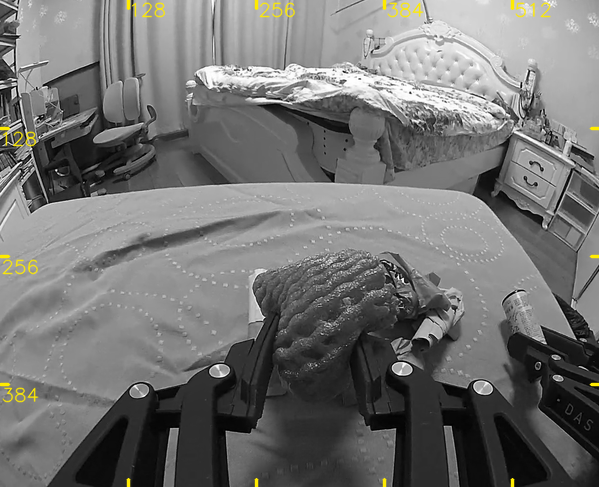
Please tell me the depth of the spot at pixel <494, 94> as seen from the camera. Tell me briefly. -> 1.6 m from the camera.
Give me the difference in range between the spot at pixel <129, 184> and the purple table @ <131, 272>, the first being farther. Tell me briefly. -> The spot at pixel <129, 184> sits 1.5 m further back.
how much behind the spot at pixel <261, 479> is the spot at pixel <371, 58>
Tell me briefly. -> Looks like 2.4 m.
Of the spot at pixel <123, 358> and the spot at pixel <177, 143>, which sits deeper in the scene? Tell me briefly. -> My answer is the spot at pixel <177, 143>.
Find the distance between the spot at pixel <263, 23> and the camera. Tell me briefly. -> The camera is 2.2 m from the spot at pixel <263, 23>.
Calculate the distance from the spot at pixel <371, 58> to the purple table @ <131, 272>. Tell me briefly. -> Roughly 3.3 m.
